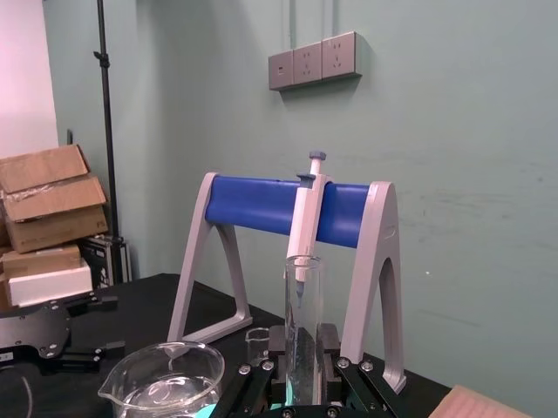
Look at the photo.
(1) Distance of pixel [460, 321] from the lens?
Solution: 695 millimetres, roughly.
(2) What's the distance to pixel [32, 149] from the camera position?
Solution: I'd estimate 2302 millimetres.
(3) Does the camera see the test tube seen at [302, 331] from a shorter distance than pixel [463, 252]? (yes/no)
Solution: yes
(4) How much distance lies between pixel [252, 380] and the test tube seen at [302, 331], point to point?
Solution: It's about 29 millimetres.
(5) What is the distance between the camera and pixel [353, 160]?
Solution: It's about 819 millimetres away.
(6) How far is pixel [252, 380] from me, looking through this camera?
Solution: Somewhere near 142 millimetres.
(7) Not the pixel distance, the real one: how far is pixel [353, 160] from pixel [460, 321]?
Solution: Around 417 millimetres, point to point.
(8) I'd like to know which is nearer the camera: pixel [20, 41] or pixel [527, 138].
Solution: It looks like pixel [527, 138] is nearer.
